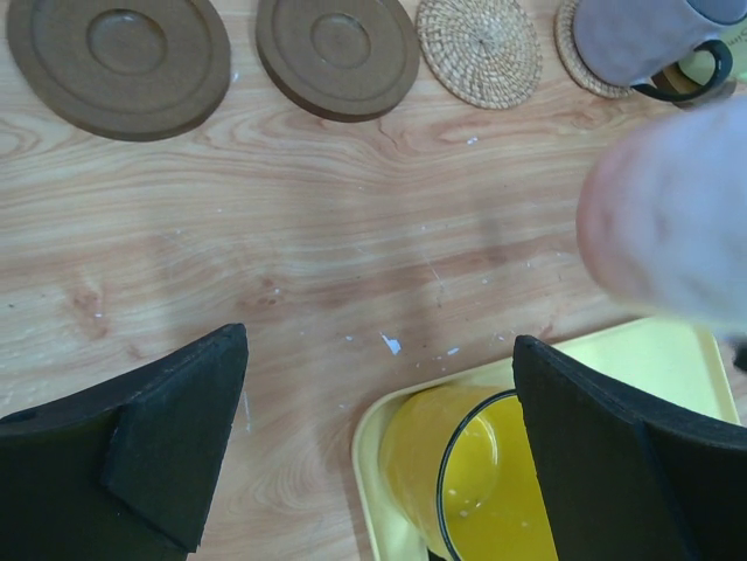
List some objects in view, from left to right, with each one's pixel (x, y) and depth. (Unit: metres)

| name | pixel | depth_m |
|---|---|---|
| brown round coaster | [139, 70] | 0.253 |
| brown round coaster | [336, 60] | 0.295 |
| yellow mug | [456, 461] | 0.270 |
| woven round coaster | [487, 53] | 0.341 |
| woven round coaster | [566, 48] | 0.368 |
| purple mug | [623, 42] | 0.332 |
| brown round coaster | [671, 78] | 0.402 |
| pale yellow tray | [679, 364] | 0.356 |

